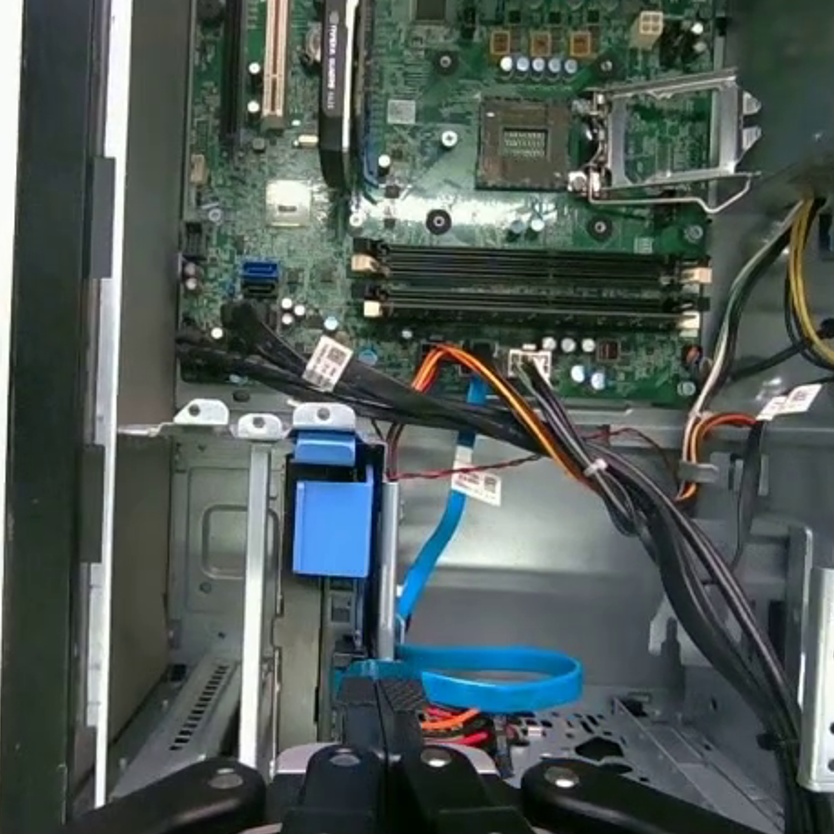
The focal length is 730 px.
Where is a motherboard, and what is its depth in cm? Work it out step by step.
Pixel: (421, 164)
Edges: (187, 168), (696, 197)
Span in the image = √((696 - 187)² + (197 - 168)²) = 510 px
Real span ≈ 23.3 cm
Distance = focal length × real span / span in the image = 730 × 23.3 / 510 = 33.4 cm
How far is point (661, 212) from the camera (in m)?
0.329
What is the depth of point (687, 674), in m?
0.337
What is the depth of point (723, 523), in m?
0.289
